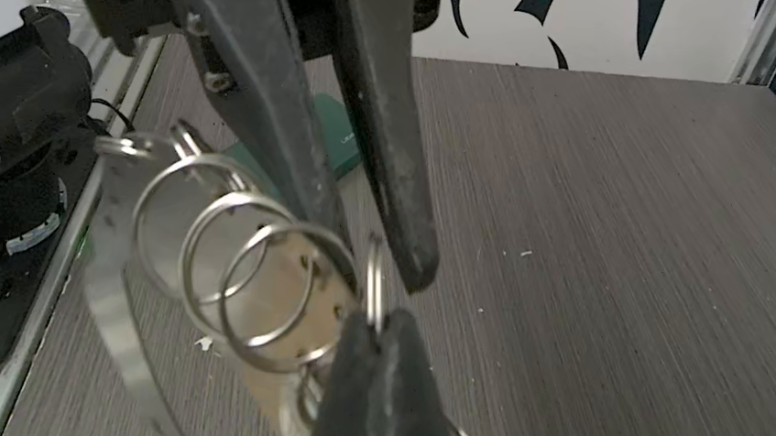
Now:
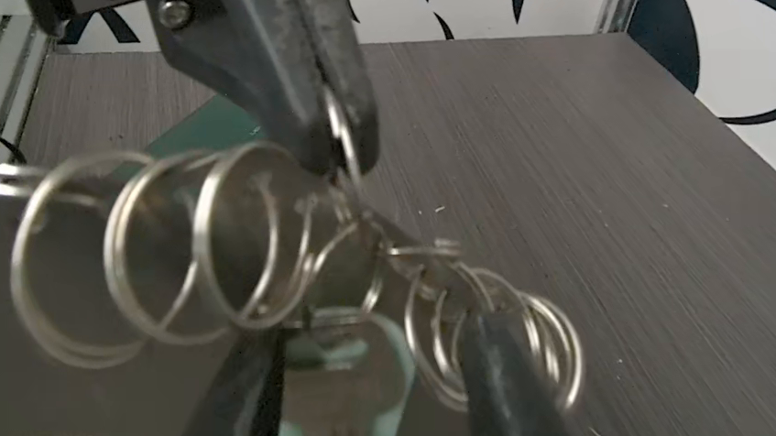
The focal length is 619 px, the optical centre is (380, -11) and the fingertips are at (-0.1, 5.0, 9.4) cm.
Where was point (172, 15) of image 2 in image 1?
[216, 83]
